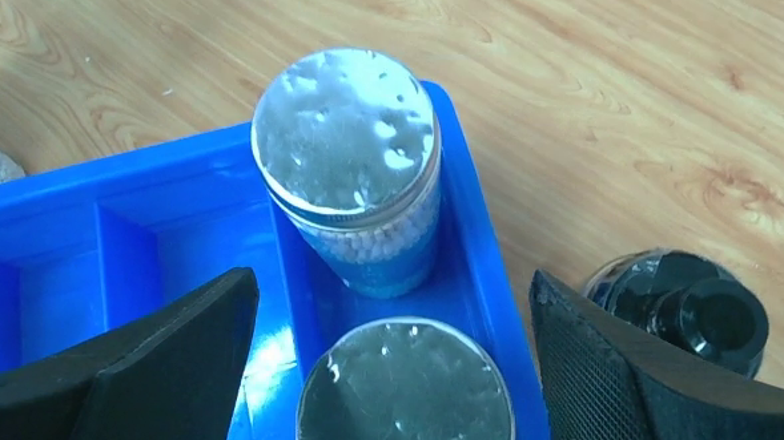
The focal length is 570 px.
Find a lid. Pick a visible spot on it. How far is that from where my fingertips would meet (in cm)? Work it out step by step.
Where the fingertips would meet: at (387, 283), depth ~ 14.9 cm
Lid: at (405, 410), depth ~ 14.5 cm
Ahead = object depth - fingertip depth = 14.5 - 14.9 = -0.4 cm
Right of the fingertips ~ 0.5 cm
Down from the fingertips ~ 3.2 cm
Total distance = sqrt(ahead**2 + right**2 + down**2) = sqrt((-0.4)**2 + 0.5**2 + 3.2**2) = 3.3 cm
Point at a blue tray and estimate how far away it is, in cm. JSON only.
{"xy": [21, 265], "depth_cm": 32.0}
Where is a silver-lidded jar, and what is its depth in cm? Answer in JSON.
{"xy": [346, 141], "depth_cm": 17.0}
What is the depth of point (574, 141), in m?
0.332
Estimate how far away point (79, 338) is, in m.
0.312
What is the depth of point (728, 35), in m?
0.346
